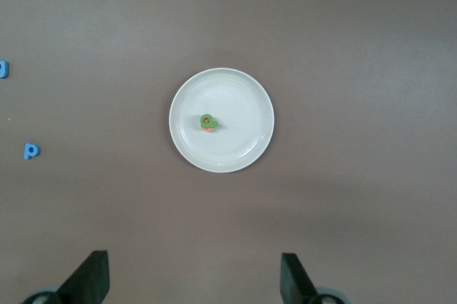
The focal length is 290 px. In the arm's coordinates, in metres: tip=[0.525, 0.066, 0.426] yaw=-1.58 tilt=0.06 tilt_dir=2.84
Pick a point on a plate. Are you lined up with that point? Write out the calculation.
Plate: pixel (225, 94)
Where the gripper would land: (213, 144)
Error right in the image: about 0.026 m
Error up in the image: about 0.099 m
Image right, in the arm's axes = (cos(yaw), sin(yaw)) = (cos(-1.58), sin(-1.58)) = (-0.009, -1.000)
Image up, in the arm's axes = (-sin(yaw), cos(yaw)) = (1.000, -0.009)
Move = error right * image right + error up * image up = 0.026 * (-0.009, -1.000) + 0.099 * (1.000, -0.009) = (0.099, -0.027) m
Goal = tip + move = (0.525, 0.066) + (0.099, -0.027) = (0.624, 0.039) m
Length of the move = sqrt(0.099^2 + (-0.027)^2) = 0.103 m
Lined up (within 0.02 m)? 0.103 >= 0.02, so no
